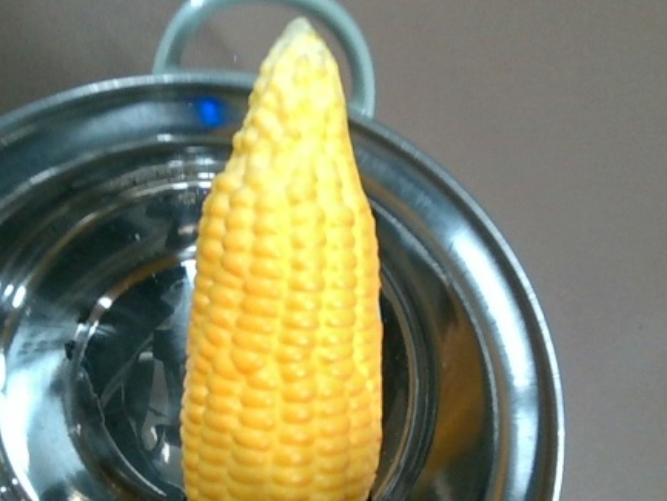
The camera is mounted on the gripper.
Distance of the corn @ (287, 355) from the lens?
4.6in
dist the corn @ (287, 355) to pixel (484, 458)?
4.8in
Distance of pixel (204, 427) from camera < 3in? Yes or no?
no
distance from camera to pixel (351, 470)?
4.9in
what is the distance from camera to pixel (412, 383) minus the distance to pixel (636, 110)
-4.2in
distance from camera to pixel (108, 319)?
10.7in
